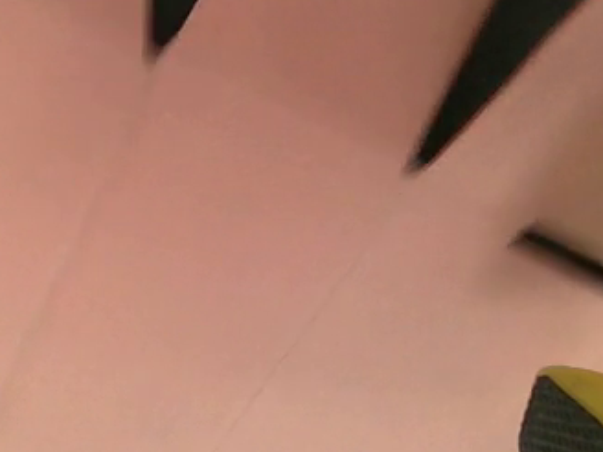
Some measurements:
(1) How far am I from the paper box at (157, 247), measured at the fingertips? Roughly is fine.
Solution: 4 centimetres.
